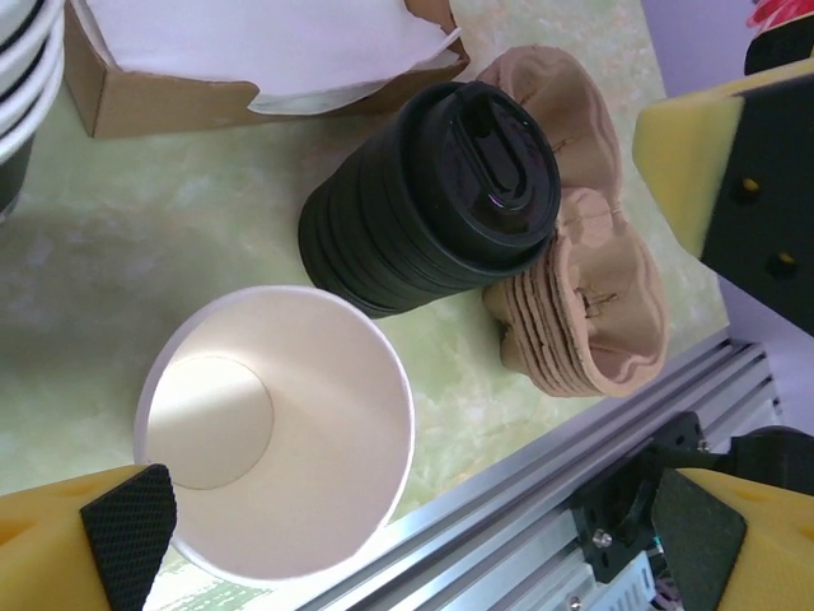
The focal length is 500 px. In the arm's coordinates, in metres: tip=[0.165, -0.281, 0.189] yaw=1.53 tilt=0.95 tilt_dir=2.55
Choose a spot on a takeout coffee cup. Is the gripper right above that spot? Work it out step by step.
Takeout coffee cup: pixel (275, 404)
Going straight down, the gripper lands at: (192, 441)
Offset right in the picture ~ 0.036 m
Offset up in the picture ~ 0.019 m
Picture right, in the arm's axes = (cos(yaw), sin(yaw)) = (cos(1.53), sin(1.53)) = (0.041, 0.999)
Picture up, in the arm's axes = (-sin(yaw), cos(yaw)) = (-0.999, 0.041)
Move = offset right * picture right + offset up * picture up = 0.036 * (0.041, 0.999) + 0.019 * (-0.999, 0.041) = (-0.018, 0.037) m
Goal = tip + move = (0.165, -0.281) + (-0.018, 0.037) = (0.147, -0.244) m
Length of the move = sqrt((-0.018)**2 + 0.037**2) = 0.041 m
Lined up (within 0.02 m)? 0.041 >= 0.02, so no
